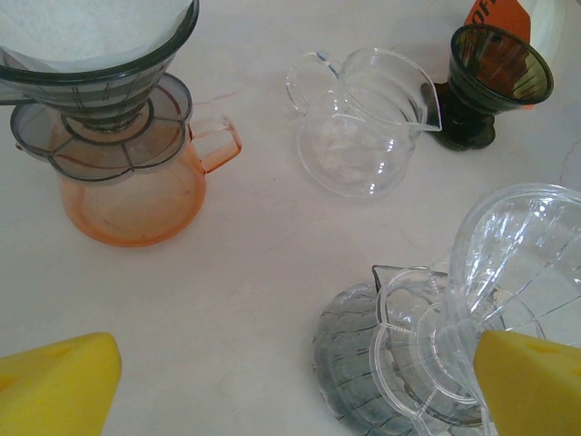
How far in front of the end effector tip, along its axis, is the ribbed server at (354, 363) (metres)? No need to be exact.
The ribbed server at (354, 363) is 0.09 m ahead.
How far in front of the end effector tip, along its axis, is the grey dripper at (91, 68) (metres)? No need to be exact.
The grey dripper at (91, 68) is 0.07 m ahead.
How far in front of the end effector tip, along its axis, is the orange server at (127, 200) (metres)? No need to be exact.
The orange server at (127, 200) is 0.19 m ahead.
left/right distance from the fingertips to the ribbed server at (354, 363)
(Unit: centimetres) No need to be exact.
I'd say 4 cm to the right.
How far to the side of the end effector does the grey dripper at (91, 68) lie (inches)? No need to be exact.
Estimate: 3 in to the left.
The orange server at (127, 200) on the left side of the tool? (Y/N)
Y.
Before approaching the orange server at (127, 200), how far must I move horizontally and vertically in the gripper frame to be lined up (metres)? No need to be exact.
Move 0.13 m to the left and 0.04 m down.
